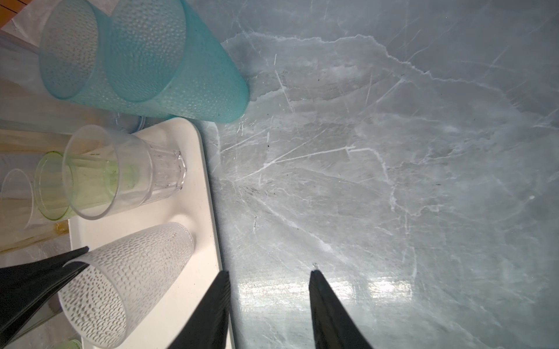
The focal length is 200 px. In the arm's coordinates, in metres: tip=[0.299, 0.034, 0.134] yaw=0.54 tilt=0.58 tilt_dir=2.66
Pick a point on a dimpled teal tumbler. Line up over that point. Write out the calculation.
Dimpled teal tumbler: pixel (171, 69)
Going straight down, the gripper lands at: (308, 220)
Offset right in the picture ≈ -0.072 m
Offset up in the picture ≈ 0.112 m
Picture right, in the arm's axes = (cos(yaw), sin(yaw)) = (cos(0.54), sin(0.54)) = (0.858, 0.514)
Picture up, in the arm's axes = (-sin(yaw), cos(yaw)) = (-0.514, 0.858)
Move = offset right × picture right + offset up × picture up = -0.072 × (0.858, 0.514) + 0.112 × (-0.514, 0.858) = (-0.119, 0.059) m
New position = tip + move = (0.299, 0.034) + (-0.119, 0.059) = (0.180, 0.093) m
Distance to move = √((-0.119)² + 0.059²) = 0.133 m
Already lined up (within 0.02 m)? 0.133 ≥ 0.02, so no
